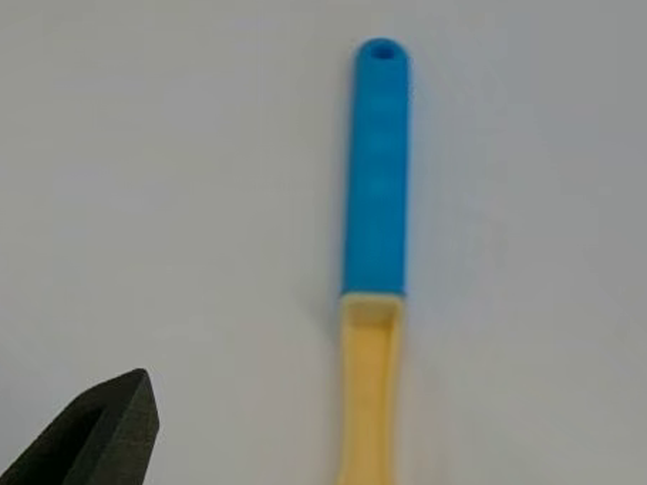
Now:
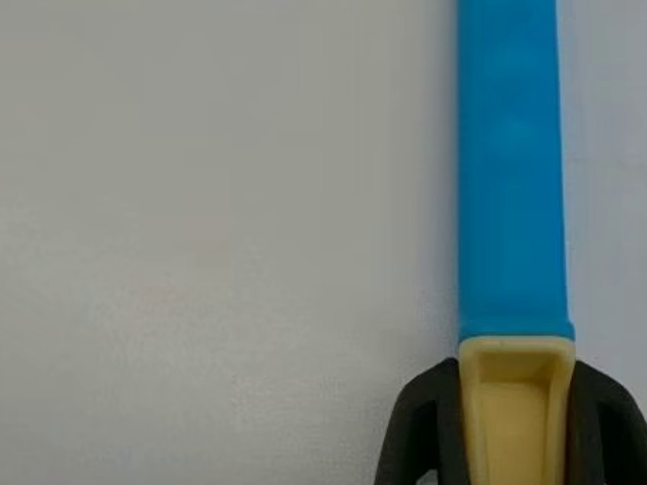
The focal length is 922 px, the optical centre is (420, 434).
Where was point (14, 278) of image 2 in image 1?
[64, 264]
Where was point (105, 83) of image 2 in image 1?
[150, 158]
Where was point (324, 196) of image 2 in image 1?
[270, 250]
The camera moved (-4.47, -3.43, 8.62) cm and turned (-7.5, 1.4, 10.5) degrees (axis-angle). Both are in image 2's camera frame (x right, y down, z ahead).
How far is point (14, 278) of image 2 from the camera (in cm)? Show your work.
Match in image 1: (64, 264)
Lens distortion: small
Without the rotation = (64, 264) rotated by (7.5, -1.4, -10.5) degrees = (-10, 207)
Shift in y = 207 - 278 = -71 px
Pixels from centre = 207 - 434 = -227 px
Depth = (focal length * move down - pixels from centre * move ahead) / shift = (922 * (-3.43) - (-227) * 8.62) / (-71) = (-3162.46 - (-1956.74)) / (-71) = -1205.72 / (-71) = 17.0 cm
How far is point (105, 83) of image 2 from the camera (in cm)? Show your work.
Match in image 1: (150, 158)
Lens distortion: small
Without the rotation = (150, 158) rotated by (7.5, -1.4, -10.5) degrees = (52, 78)
Shift in x = 52 - 105 = -53 px
Pixels from centre = 52 - 420 = -368 px
Depth = (focal length * move right - pixels from centre * move ahead) / shift = (922 * (-4.47) - (-368) * 8.62) / (-53) = (-4121.34 - (-3172.16)) / (-53) = -949.18 / (-53) = 17.9 cm
